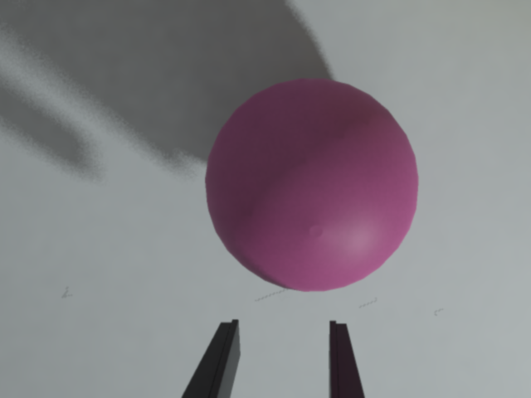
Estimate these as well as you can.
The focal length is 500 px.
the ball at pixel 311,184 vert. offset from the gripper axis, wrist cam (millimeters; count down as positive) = -52
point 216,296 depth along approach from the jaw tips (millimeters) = 37
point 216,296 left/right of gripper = left
